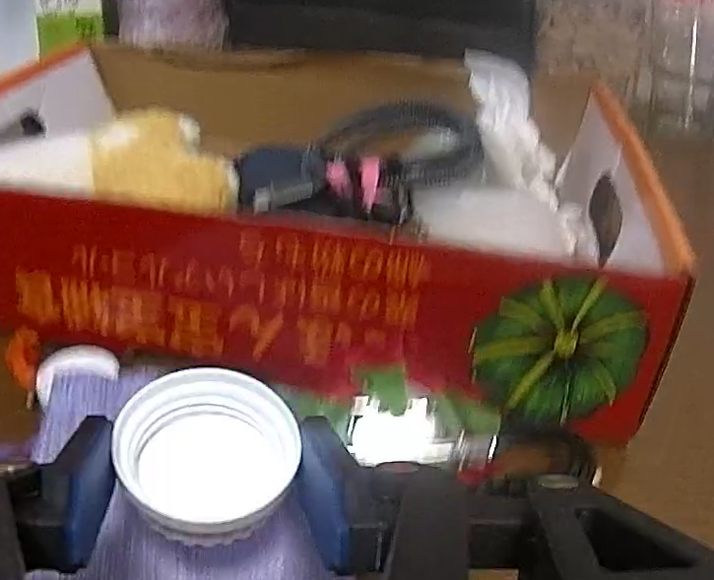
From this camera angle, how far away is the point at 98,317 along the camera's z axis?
0.852ft

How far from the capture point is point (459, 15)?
57.8 centimetres

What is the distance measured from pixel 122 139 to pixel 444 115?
160 mm

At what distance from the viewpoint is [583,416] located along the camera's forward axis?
24.5 centimetres

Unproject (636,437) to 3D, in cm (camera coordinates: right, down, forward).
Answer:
(10.6, 5.4, 25.6)

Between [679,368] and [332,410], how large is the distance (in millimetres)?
172

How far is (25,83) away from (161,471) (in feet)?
1.059

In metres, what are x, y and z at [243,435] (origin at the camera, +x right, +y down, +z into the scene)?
(-0.021, 0.028, 0.137)

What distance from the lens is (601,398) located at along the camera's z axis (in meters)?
0.240

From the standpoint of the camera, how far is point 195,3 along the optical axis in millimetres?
631

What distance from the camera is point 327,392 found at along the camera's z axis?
25.8 centimetres

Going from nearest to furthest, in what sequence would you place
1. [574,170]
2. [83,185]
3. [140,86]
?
[83,185] < [574,170] < [140,86]

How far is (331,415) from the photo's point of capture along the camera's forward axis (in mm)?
203

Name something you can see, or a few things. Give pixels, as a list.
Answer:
- purple cloth pouch (176, 574)

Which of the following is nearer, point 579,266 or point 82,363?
point 579,266

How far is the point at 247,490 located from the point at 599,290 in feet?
0.442

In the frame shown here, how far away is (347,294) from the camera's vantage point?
235 millimetres

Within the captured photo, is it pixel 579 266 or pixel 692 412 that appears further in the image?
pixel 692 412
